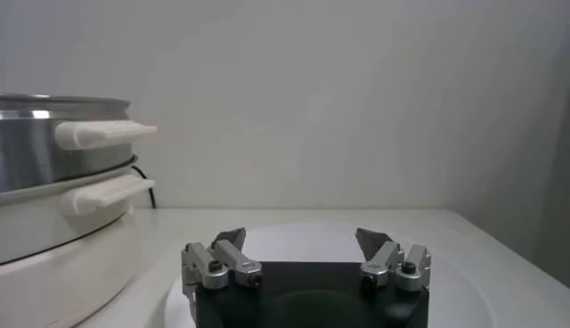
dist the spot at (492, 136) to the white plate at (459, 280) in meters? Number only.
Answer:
0.387
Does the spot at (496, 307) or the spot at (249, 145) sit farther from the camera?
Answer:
spot at (249, 145)
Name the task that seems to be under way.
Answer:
Possibly handling food or parts of a steamer
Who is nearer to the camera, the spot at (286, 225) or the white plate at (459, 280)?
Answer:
white plate at (459, 280)
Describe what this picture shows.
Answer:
An open robot gripper is in front of a round white plate on a white surface, with a stacked white and silver appliance with pale handles at the left and a plain pale wall behind.
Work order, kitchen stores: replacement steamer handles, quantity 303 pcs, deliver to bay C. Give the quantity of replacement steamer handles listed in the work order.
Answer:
The work order lists 303 pcs of replacement steamer handles.
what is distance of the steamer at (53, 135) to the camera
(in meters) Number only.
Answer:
0.252
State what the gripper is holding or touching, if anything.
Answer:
The gripper's jaws are open and don't appear to be holding anything.
